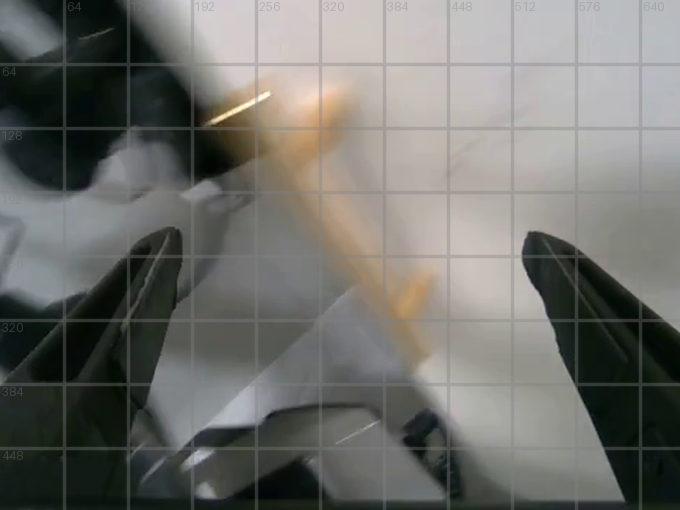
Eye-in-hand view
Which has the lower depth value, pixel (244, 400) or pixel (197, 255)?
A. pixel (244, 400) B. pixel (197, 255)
B
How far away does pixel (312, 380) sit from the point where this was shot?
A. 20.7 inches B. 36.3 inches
B
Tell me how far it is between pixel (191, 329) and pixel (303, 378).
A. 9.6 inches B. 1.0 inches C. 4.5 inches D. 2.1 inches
A
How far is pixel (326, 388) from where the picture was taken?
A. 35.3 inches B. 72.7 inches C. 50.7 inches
A
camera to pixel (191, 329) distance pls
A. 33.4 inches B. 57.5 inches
A
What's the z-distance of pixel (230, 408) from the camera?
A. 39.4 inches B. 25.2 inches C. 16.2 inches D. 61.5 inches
A
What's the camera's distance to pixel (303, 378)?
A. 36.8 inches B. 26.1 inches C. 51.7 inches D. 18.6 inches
A
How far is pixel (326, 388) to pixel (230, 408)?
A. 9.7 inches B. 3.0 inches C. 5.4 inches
A
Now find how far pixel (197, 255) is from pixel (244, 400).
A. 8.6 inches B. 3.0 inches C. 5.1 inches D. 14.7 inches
D
